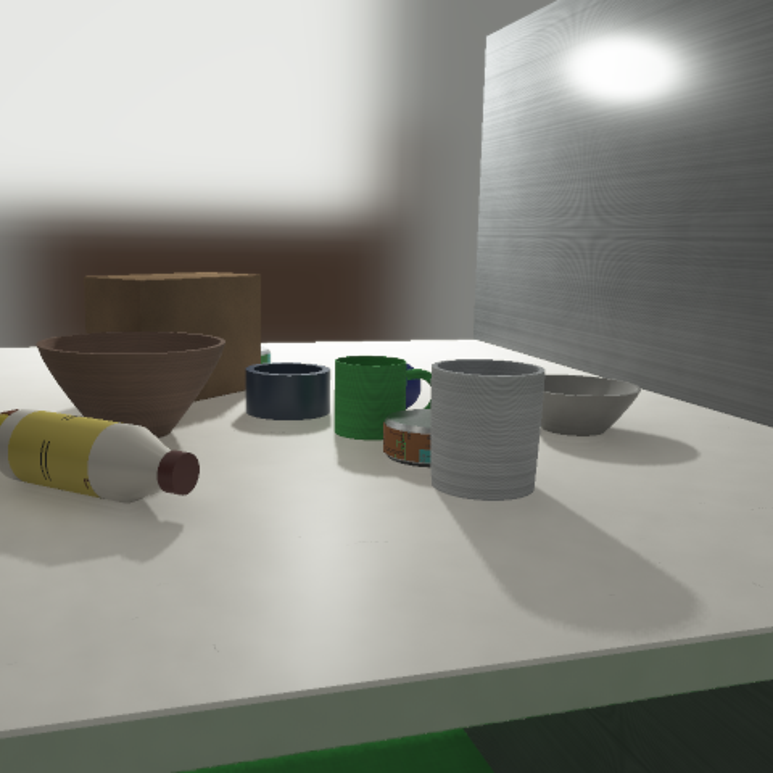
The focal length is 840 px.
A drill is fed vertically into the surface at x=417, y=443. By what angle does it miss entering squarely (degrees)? 90
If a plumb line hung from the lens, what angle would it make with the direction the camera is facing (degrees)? 80
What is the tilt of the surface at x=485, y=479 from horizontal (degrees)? 87
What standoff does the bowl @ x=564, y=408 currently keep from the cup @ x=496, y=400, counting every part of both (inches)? 5
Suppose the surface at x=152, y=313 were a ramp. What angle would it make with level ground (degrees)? 90
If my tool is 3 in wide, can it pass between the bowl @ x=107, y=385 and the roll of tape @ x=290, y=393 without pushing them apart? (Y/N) N
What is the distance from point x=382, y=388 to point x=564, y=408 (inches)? 7
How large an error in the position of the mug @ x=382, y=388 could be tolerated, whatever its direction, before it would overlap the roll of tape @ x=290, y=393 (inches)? 2
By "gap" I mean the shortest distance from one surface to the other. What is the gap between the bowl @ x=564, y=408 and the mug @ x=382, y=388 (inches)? 3
